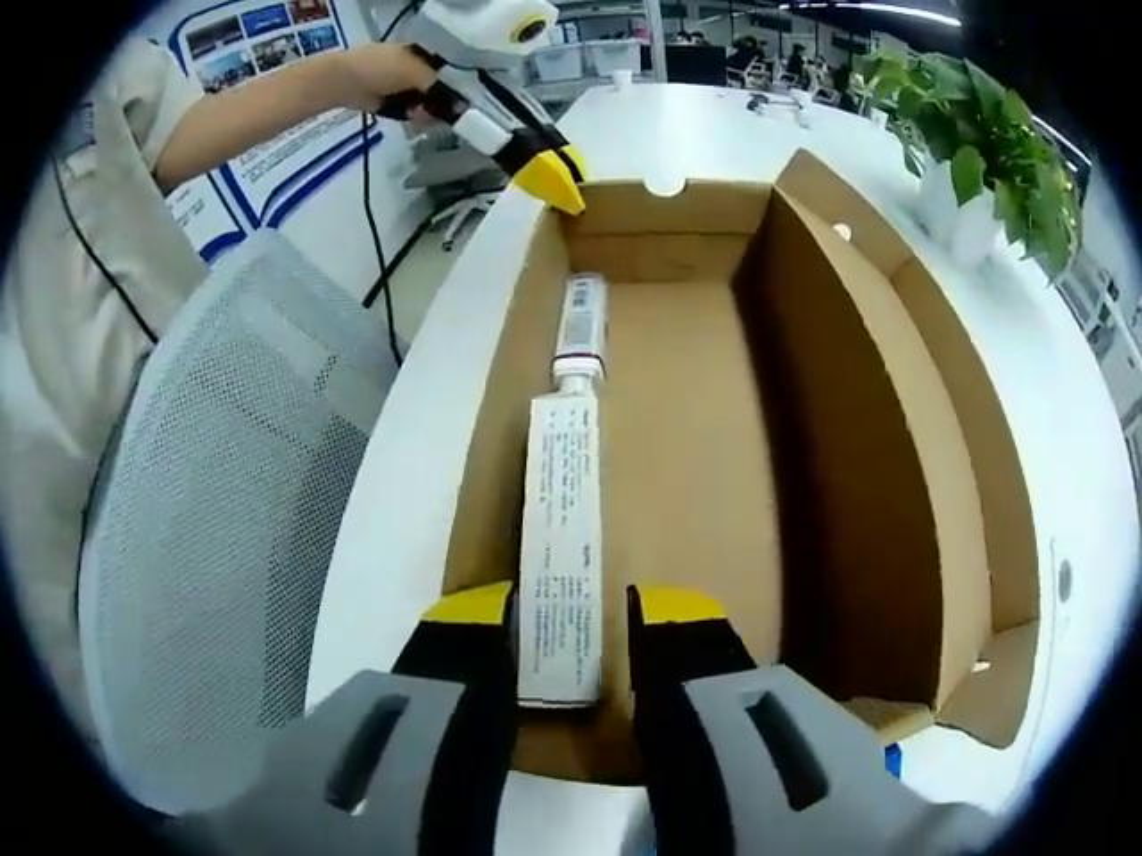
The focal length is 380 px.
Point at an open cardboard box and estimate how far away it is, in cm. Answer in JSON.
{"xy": [714, 446], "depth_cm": 19.6}
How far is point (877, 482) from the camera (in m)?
0.110
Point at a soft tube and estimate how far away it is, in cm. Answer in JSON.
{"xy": [564, 535], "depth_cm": 12.0}
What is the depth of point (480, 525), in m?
0.124
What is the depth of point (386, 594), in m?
0.180
